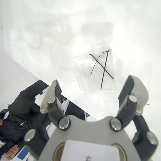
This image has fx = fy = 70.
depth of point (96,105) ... 0.262 m
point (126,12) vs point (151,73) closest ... point (126,12)
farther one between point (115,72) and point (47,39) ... point (47,39)
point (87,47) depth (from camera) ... 0.163 m
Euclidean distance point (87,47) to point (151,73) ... 0.164 m
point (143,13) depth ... 0.095 m
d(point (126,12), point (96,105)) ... 0.273 m
